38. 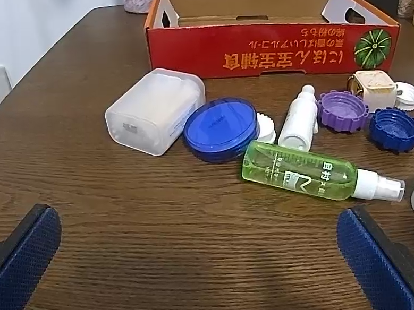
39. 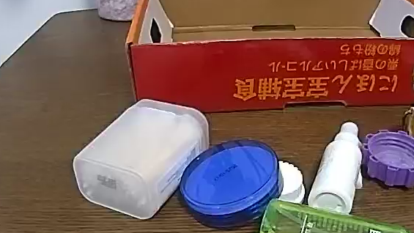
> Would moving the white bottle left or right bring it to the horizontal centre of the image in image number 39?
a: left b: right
a: left
